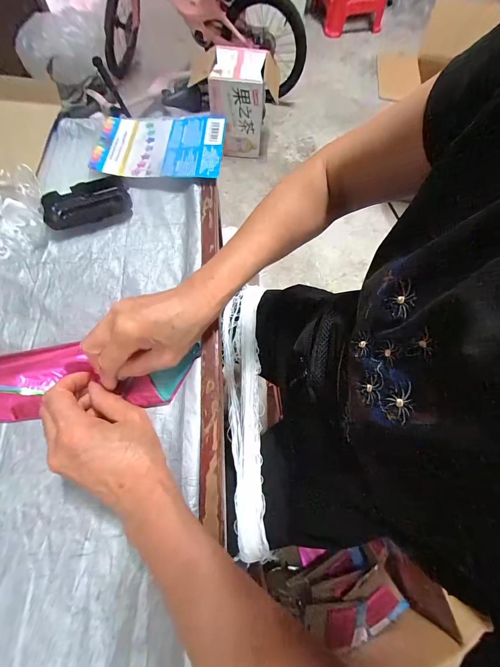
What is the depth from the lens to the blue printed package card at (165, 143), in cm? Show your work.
Edge pixels: (94, 147), (223, 148)
Real size parallel to the image plane ≈ 18.6 cm
Size in pixels = √((223 - 94)² + (148 - 147)²) = 129 px
Focal length ≈ 290 px
Distance = focal length · real size / size in pixels = 290 · 18.6 / 129 = 41.8 cm
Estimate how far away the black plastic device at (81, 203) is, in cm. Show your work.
Edge pixels: (43, 213), (129, 193)
Real size parallel to the image plane ≈ 12.0 cm
Size in pixels = √((129 - 43)² + (213 - 193)²) = 88 px
Distance = focal length · real size / size in pixels = 290 · 12.0 / 88 = 39.5 cm
